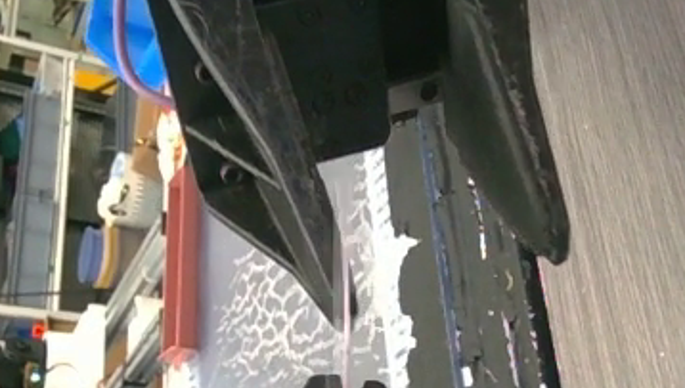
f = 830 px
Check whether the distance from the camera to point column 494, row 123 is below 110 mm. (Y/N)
N
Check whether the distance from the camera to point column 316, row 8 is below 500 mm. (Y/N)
Y
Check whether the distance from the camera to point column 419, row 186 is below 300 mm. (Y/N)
N
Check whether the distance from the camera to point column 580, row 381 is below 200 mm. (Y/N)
N
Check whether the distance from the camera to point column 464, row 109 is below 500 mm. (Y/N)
Y
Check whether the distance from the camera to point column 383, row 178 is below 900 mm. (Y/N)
Y
